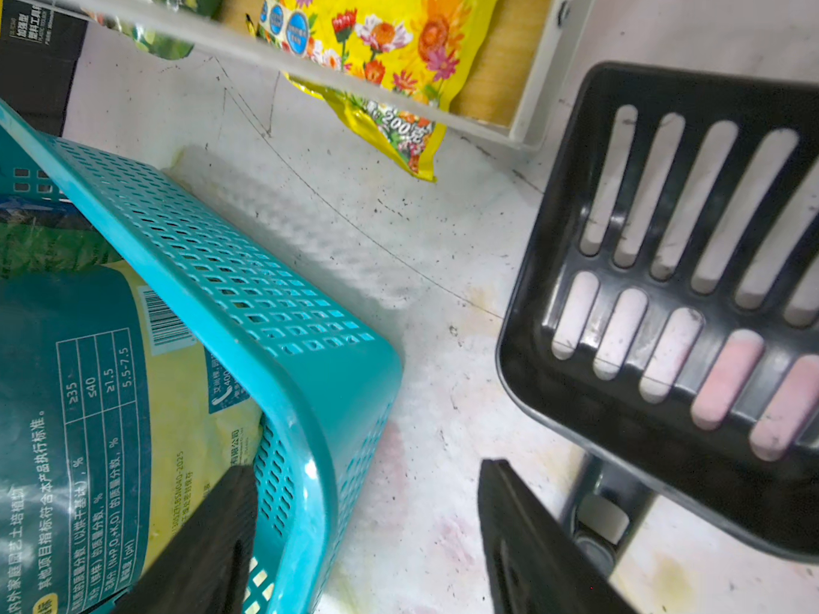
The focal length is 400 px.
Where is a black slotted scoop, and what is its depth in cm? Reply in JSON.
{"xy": [728, 301], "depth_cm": 12.9}
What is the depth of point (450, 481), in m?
0.204
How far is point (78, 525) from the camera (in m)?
0.195
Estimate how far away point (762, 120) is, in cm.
10.0
